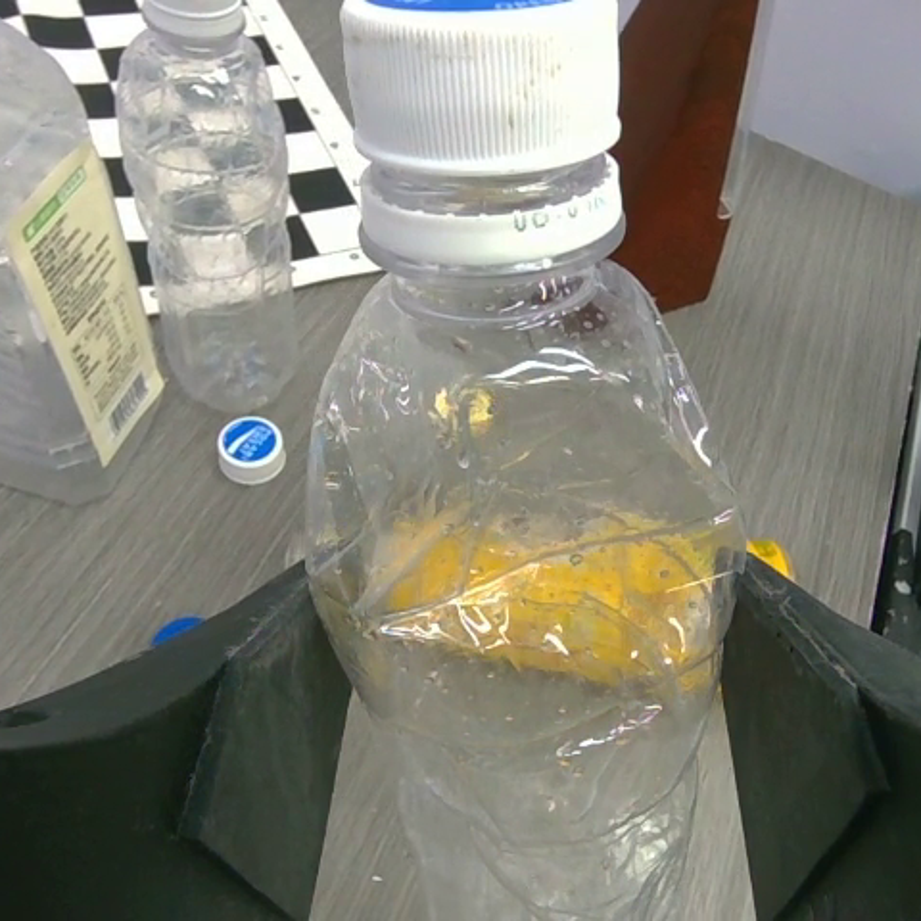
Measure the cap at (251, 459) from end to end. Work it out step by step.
Physical size ~ 3.2 cm
Opposite edges: (251, 417), (251, 484)
Apparent size = 484 - 417 = 67 px
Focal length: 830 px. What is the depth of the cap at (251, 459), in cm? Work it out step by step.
Distance from the camera = focal length * physical size / apparent size = 830 * 3.2 / 67 = 39.6 cm
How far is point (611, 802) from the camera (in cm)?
12.7
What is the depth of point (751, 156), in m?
0.641
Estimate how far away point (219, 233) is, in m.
0.325
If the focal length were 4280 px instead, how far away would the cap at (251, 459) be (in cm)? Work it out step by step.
Distance from the camera = focal length * physical size / apparent size = 4280 * 3.2 / 67 = 204.4 cm
